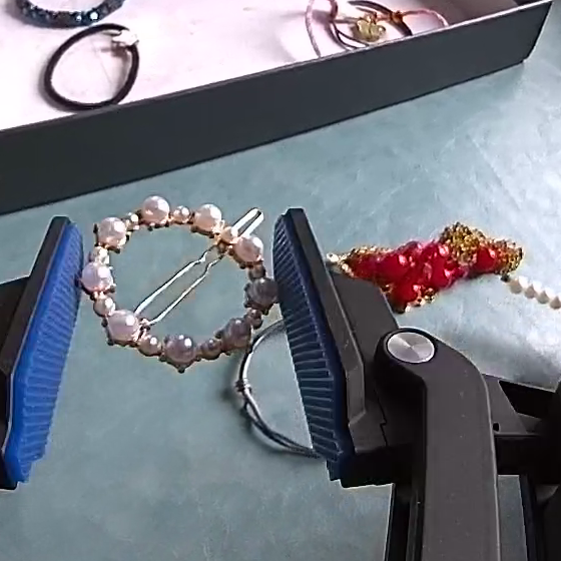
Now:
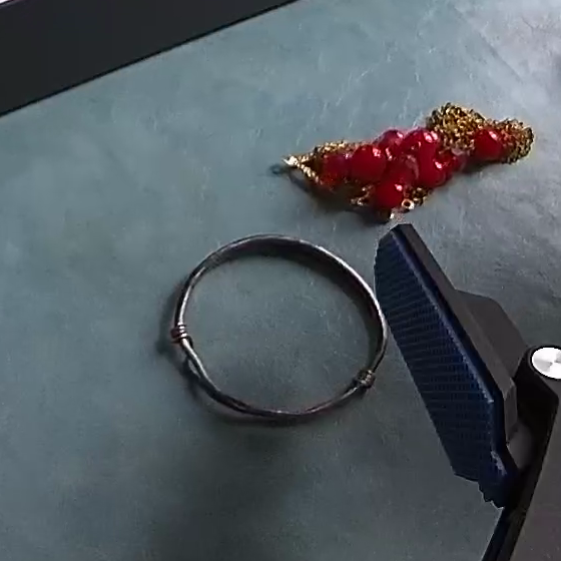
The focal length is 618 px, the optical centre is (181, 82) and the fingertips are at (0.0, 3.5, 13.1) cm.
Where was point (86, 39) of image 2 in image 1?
[178, 140]
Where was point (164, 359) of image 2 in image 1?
[227, 402]
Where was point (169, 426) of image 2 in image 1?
[229, 453]
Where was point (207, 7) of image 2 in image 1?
[275, 122]
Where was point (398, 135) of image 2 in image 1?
[418, 246]
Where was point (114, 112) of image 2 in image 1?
[192, 199]
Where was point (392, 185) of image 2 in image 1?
[409, 285]
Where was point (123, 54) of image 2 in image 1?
[203, 152]
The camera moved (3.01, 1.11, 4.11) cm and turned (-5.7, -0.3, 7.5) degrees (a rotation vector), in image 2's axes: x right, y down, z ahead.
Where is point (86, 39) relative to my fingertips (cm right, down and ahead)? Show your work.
In image 1: (178, 140)
Lens distortion: small
Corrected for the turn = (178, 140) rotated by (5.7, 0.3, -7.5) degrees = (185, 78)
Disparity in x = 185 − 86 = 99 px
Pixels from centre = 185 − 181 = 4 px
Depth = (focal length × move right − pixels from centre × move ahead) ÷ disparity = (618 × 3.01 − 4 × 4.11) ÷ 99 = (1860.18 − 16.44) ÷ 99 = 1843.74 ÷ 99 = 18.6 cm
Right of the camera = (x − centre x) × depth ÷ focal length = (86 − 181) × 18.6 ÷ 618 = -2.9 cm
Down from the camera = (y − centre y) × depth ÷ focal length = (39 − 82) × 18.6 ÷ 618 = -1.3 cm
From the fingertips = (right, down, depth) − fingertips = (-2.9, -1.3, 18.6) − (0.0, 3.5, 13.1) = (-2.9, -4.8, 5.5) cm
Is that point where the fingertips would close? no
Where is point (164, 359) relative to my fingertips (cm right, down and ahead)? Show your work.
In image 1: (227, 402)
Lens distortion: too large to triangulate
Depth ≈ 13.4 cm
Right of the camera ≈ -0.4 cm
Down from the camera ≈ 6.4 cm
From the fingertips = (right, down, depth) − fingertips = (-0.4, 6.4, 13.4) − (0.0, 3.5, 13.1) = (-0.4, 2.9, 0.3) cm
Is that point where the fingertips would close? no
